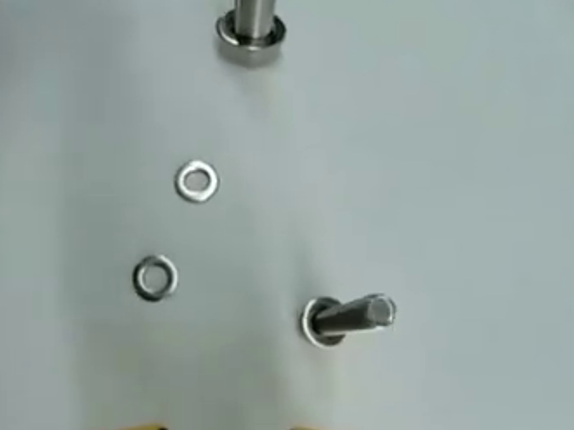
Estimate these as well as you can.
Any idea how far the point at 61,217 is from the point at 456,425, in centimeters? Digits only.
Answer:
21.0
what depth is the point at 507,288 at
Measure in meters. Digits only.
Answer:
0.171
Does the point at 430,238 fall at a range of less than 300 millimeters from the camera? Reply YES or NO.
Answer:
YES
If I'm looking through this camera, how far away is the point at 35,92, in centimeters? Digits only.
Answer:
16.4
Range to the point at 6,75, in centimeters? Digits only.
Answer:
16.7
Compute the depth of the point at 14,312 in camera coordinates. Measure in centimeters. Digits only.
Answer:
12.5
